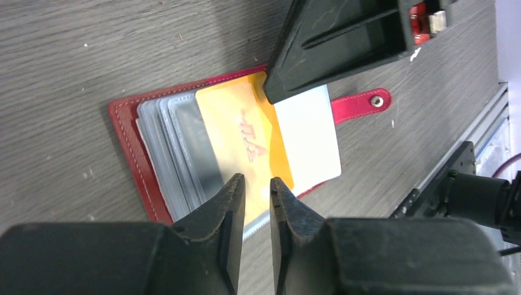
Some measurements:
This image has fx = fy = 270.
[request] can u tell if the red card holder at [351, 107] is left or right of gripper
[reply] I'm going with right.
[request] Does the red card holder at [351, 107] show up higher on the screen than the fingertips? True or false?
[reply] True.
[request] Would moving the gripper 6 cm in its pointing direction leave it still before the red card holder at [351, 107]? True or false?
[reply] true
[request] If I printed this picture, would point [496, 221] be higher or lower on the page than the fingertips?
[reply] Point [496, 221] is lower in the picture.
